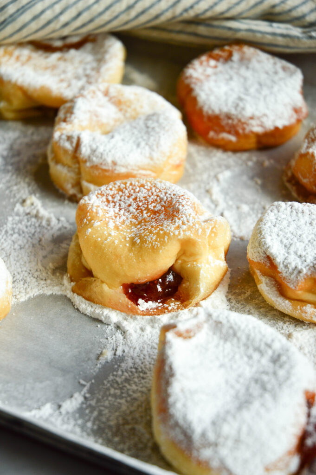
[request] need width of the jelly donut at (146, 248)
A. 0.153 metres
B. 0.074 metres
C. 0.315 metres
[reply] B
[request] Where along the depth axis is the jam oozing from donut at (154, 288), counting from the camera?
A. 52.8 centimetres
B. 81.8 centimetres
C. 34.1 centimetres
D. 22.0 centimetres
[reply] C
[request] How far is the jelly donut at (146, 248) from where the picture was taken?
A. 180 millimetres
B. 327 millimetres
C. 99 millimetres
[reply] B
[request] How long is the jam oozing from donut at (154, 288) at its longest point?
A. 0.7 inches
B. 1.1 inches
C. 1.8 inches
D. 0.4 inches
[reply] B
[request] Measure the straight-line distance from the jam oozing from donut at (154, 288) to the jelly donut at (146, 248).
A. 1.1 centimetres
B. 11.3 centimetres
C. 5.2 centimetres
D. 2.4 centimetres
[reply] D
